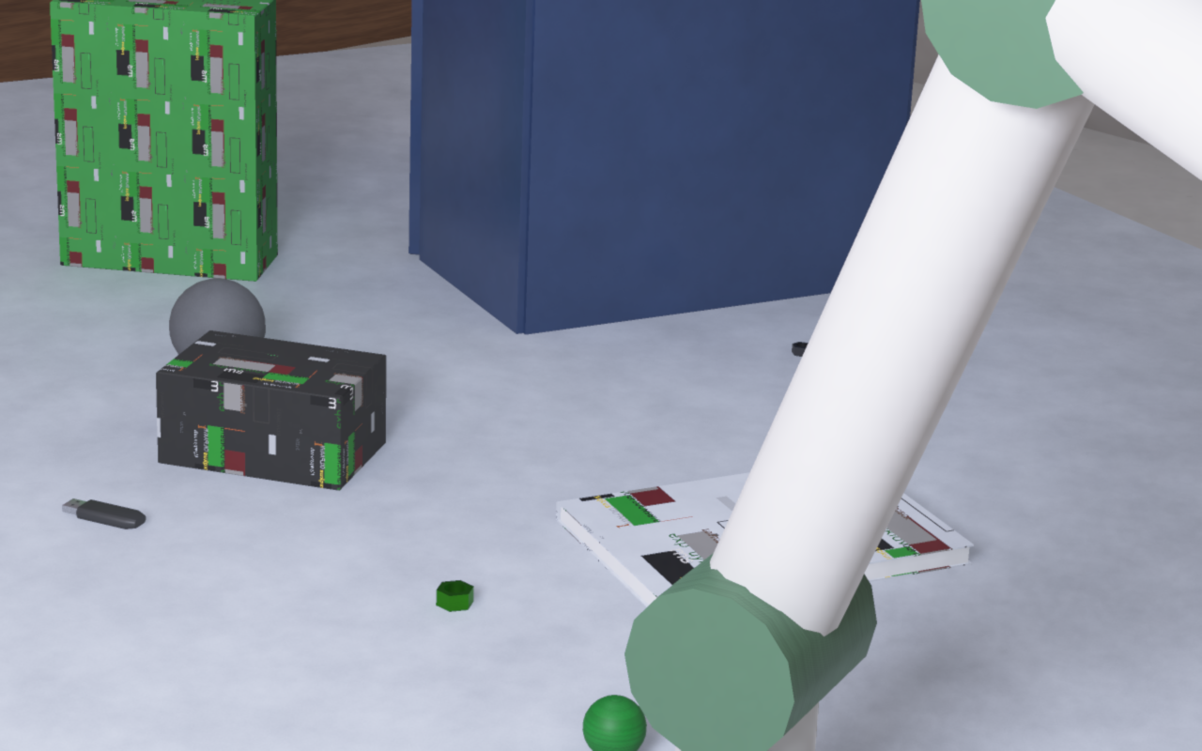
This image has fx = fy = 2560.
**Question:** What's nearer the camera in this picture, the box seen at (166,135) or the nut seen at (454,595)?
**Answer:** the nut

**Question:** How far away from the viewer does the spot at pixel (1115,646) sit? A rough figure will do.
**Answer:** 1.4 m

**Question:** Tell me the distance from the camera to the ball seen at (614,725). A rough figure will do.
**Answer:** 1.3 m

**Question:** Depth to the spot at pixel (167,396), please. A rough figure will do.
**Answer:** 1.6 m

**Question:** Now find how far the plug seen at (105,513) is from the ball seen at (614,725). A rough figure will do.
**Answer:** 0.4 m

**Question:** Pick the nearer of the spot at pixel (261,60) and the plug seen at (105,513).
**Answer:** the plug seen at (105,513)

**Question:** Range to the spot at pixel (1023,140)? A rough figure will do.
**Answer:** 1.0 m

